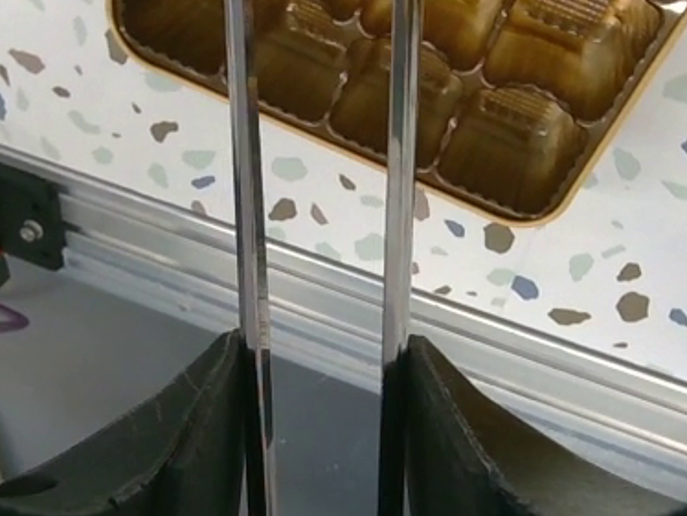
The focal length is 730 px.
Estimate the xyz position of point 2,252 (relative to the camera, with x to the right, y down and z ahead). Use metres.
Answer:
(-0.228, -0.004, 0.478)

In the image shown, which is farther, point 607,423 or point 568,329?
point 607,423

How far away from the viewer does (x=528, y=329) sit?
37.0 cm

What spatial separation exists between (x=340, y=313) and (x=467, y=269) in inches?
3.34

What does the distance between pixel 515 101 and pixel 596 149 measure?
6.1 cm

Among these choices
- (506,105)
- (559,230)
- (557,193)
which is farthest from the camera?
(559,230)

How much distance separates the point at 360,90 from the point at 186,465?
207mm

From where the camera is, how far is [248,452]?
0.426ft

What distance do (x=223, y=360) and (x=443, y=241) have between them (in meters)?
0.240

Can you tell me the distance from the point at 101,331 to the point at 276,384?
135mm

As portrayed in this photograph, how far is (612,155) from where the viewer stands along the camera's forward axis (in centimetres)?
29.3

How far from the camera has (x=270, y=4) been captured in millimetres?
272

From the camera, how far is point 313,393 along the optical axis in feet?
1.520

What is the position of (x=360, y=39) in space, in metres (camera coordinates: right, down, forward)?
(0.006, -0.074, 0.247)

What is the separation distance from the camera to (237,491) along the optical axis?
0.119 metres

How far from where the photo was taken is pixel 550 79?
24.5 cm

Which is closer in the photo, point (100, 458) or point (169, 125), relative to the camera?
point (100, 458)

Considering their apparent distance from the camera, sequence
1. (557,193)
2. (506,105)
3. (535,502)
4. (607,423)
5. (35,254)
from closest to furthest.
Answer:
(535,502)
(557,193)
(506,105)
(607,423)
(35,254)

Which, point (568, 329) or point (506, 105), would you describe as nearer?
point (506, 105)

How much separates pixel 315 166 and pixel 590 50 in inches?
5.53

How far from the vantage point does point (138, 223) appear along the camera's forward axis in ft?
1.379

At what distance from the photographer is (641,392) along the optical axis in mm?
368

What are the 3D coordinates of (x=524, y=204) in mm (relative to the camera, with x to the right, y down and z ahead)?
(66, -19, 264)
